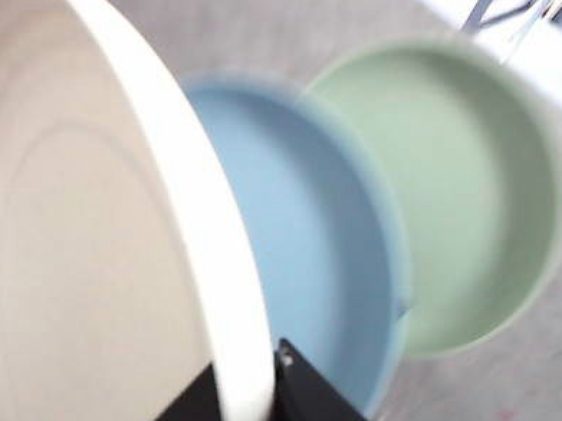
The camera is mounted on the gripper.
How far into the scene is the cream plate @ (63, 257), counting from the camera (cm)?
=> 18.1cm.
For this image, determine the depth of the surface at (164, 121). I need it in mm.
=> 99mm.
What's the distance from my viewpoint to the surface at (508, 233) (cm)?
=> 40.9cm.
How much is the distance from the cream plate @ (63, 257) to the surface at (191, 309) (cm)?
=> 5.8cm.
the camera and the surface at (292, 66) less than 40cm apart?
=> No.
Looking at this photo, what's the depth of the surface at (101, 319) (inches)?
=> 6.7in.
